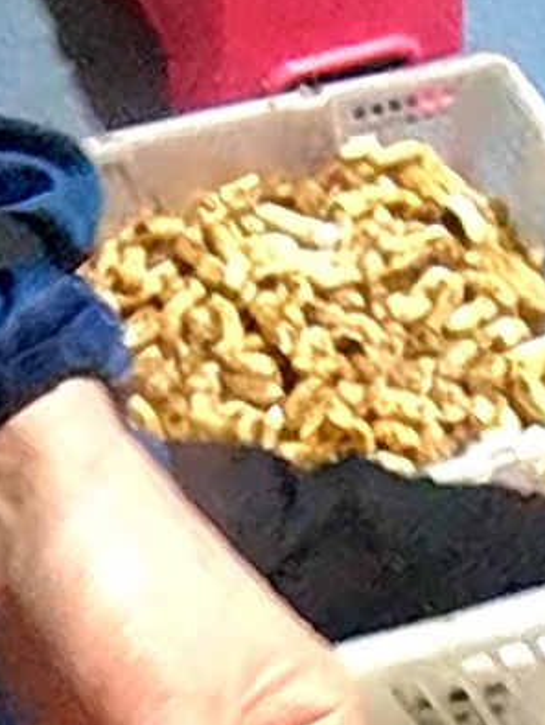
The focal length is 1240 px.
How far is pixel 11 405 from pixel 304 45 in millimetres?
804

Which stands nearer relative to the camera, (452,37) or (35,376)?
(35,376)

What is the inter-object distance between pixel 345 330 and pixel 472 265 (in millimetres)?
107

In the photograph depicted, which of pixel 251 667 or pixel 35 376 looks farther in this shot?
pixel 35 376

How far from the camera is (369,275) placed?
896mm

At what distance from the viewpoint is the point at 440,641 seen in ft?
1.497

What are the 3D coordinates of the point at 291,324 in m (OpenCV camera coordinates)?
(0.013, -0.026, 0.864)

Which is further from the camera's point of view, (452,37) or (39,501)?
(452,37)

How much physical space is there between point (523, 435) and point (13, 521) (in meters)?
0.609

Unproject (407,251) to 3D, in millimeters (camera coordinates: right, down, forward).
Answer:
(98, -81, 902)

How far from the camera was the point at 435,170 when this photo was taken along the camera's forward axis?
0.961m

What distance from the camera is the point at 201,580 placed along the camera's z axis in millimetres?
267

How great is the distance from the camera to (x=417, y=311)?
0.888 m

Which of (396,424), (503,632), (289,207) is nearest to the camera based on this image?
(503,632)

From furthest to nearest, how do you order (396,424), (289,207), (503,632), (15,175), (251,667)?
(289,207), (396,424), (503,632), (15,175), (251,667)

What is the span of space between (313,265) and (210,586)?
25.22 inches

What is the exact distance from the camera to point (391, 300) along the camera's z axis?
892 millimetres

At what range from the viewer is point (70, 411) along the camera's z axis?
286 millimetres

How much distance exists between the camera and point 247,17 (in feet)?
3.373

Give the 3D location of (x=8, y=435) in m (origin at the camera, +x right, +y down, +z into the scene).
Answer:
(-0.060, 0.017, 0.282)

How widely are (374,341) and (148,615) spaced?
624 mm

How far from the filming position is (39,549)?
0.266m

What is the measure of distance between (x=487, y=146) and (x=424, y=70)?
0.246 feet
